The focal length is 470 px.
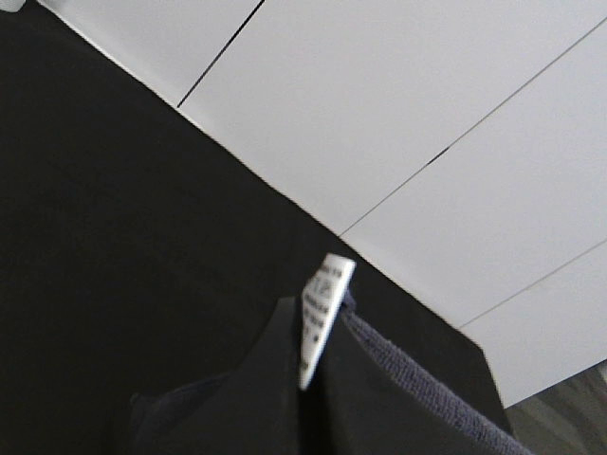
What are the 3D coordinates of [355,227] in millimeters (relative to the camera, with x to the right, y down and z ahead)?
(107, 42, 935)

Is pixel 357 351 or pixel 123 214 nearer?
pixel 357 351

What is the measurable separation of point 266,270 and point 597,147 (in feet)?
2.01

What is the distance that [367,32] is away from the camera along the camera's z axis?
2.416ft

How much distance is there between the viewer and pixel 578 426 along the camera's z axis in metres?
2.82

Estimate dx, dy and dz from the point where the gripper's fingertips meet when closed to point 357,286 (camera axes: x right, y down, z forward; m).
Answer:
(0.102, 0.115, 0.738)

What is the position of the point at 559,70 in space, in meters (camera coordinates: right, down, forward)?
(0.411, -0.218, 0.755)

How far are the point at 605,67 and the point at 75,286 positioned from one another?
2.666ft

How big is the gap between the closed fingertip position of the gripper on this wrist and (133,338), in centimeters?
38.6

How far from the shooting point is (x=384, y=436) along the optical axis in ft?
0.20

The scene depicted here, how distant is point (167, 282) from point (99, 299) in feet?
0.29

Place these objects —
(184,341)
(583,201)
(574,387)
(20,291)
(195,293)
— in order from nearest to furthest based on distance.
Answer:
(20,291) < (184,341) < (195,293) < (583,201) < (574,387)

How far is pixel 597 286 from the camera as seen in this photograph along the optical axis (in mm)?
991

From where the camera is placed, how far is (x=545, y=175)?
0.86 meters

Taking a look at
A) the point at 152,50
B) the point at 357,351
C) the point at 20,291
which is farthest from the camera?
the point at 152,50

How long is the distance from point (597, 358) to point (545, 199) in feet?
1.62

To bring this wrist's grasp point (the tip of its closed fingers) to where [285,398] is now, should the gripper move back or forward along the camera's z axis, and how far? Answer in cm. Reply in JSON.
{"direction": "back", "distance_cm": 4.8}

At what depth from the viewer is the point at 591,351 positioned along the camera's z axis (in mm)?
1095

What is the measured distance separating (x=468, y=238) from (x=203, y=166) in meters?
0.54

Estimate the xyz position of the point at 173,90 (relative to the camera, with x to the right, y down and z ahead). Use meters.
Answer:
(-0.220, -0.199, 0.804)

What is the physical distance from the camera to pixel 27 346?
38.4cm

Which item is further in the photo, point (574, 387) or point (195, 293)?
point (574, 387)

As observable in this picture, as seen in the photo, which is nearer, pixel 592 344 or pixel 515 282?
pixel 515 282

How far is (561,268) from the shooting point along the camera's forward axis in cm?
96.5

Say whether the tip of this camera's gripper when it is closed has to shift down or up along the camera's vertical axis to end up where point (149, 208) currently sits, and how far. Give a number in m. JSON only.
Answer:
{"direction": "up", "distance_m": 0.030}

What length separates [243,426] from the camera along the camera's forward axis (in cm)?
6.5

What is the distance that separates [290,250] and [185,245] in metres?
0.22
